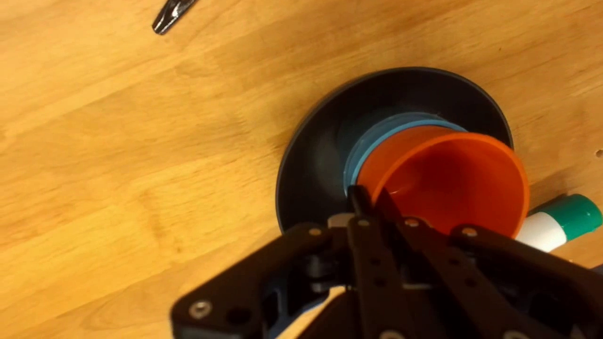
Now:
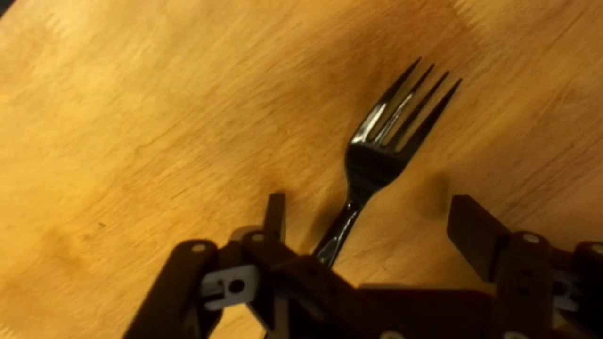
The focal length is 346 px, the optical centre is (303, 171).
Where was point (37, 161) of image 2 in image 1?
out of view
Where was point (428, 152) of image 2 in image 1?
out of view
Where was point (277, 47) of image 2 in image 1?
out of view
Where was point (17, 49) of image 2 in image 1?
out of view
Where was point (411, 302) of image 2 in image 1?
on the gripper
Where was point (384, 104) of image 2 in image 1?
out of view
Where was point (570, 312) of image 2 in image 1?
on the gripper
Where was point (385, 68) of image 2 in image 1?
out of view
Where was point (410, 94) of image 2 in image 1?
out of view
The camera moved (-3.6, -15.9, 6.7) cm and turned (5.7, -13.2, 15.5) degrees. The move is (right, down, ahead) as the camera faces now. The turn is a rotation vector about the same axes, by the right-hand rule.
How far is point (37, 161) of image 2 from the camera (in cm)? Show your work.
In image 1: out of view, so can't triangulate
Estimated depth ≈ 15.7 cm
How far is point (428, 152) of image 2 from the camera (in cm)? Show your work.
In image 1: out of view, so can't triangulate
Estimated depth ≈ 16.0 cm
